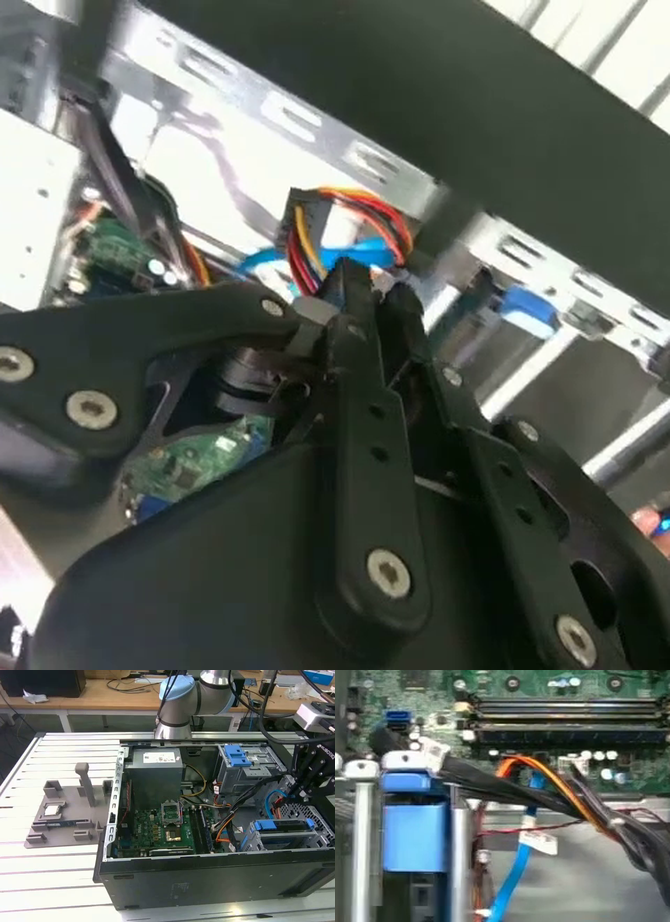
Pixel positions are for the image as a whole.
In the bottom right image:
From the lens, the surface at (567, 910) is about 32.8 centimetres away.
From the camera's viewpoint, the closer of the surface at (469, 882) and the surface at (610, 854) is the surface at (469, 882).
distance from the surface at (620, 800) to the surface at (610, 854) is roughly 4.2 centimetres
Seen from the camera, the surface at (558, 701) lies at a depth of 33.0 centimetres.
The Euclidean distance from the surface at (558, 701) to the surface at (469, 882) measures 17.0 centimetres.
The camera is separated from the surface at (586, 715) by 32.5 centimetres.
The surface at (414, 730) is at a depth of 33.4 centimetres.
